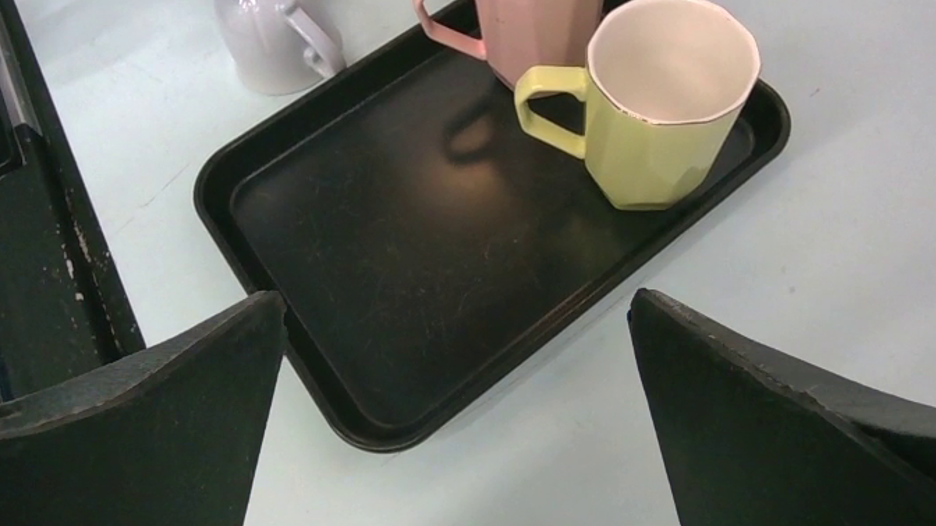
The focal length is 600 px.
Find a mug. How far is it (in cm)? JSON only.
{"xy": [665, 81], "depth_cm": 32.5}
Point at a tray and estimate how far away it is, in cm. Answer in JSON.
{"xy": [435, 237], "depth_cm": 38.8}
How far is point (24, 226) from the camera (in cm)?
42.3
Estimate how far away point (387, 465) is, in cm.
32.9
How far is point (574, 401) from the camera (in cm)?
33.4
